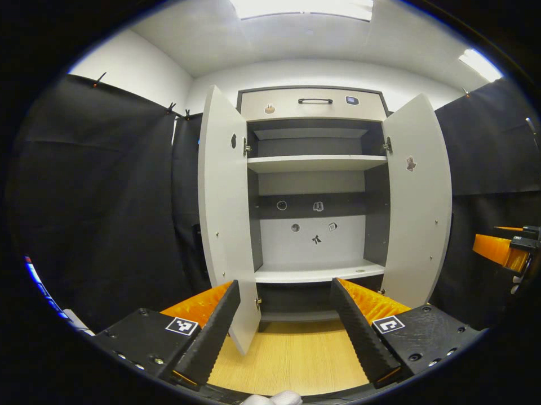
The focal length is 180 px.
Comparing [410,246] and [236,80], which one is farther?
[236,80]

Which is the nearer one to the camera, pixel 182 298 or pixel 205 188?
pixel 205 188

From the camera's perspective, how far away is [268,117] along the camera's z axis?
0.523 metres

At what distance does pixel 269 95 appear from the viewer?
0.524m

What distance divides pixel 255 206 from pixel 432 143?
2.092 ft

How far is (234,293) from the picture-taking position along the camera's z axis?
13.9cm

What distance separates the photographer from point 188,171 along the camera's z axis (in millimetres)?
1021

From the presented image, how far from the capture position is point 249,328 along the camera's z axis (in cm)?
42.3

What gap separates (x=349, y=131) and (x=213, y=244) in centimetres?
66.1

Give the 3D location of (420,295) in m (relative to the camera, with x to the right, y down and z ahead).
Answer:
(0.362, 0.263, 0.269)

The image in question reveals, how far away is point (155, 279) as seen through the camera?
0.748m

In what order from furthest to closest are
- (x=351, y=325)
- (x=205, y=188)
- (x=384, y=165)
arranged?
(x=384, y=165), (x=205, y=188), (x=351, y=325)

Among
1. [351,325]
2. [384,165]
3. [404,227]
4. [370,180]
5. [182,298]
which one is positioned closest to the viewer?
[351,325]

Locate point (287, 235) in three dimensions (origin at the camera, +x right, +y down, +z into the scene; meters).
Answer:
(0.074, 0.169, 0.798)

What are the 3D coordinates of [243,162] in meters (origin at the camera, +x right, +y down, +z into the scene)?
(-0.082, -0.132, 0.516)

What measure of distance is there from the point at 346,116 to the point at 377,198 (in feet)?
1.202

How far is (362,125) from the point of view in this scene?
534 mm

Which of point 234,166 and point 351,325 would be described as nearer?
point 351,325

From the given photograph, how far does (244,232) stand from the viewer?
0.513 m

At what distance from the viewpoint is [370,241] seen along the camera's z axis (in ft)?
2.257

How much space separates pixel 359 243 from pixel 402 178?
1.581 feet

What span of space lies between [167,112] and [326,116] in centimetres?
97.3

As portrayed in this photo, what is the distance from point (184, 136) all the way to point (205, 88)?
38.94 inches
